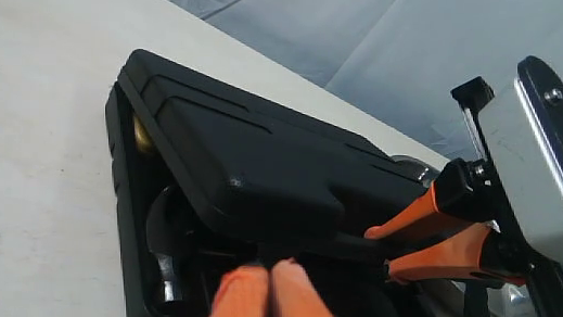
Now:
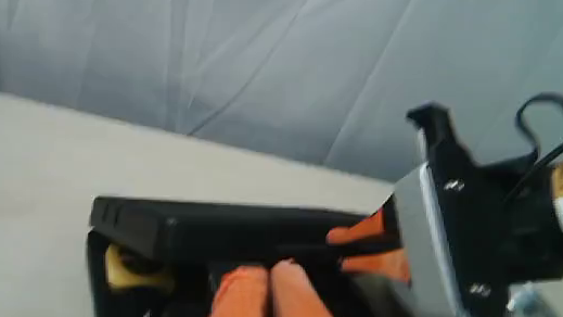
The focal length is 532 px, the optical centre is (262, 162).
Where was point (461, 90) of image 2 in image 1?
[477, 43]
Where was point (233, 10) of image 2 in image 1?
out of view
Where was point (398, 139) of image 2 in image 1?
[403, 82]
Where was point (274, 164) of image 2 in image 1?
[280, 69]
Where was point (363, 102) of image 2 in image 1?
[379, 32]
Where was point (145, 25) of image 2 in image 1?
out of view
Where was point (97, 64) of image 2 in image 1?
out of view
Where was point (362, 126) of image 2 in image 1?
[371, 59]
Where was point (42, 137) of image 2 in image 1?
out of view
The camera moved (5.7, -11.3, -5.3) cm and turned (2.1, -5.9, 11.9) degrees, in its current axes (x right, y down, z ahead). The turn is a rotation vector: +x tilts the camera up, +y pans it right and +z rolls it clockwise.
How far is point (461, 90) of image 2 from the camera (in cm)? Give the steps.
Match in image 1: (477, 43)
Lens distortion: small
Without the rotation = (477, 43) rotated by (-2.1, 5.9, -11.9) degrees = (512, 9)
Parallax in y = 9 - 90 = -81 px
Pixels from centre = 9 - 162 = -153 px
Depth = (focal length · move down - pixels from centre · move ahead) / parallax = (532 · (-11.3) - (-153) · (-5.3)) / (-81) = (-6011.6 - 810.9) / (-81) = -6822.5 / (-81) = 84.2 cm
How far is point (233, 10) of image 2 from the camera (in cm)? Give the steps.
Match in image 1: out of view, so can't triangulate
Depth ≈ 71.9 cm
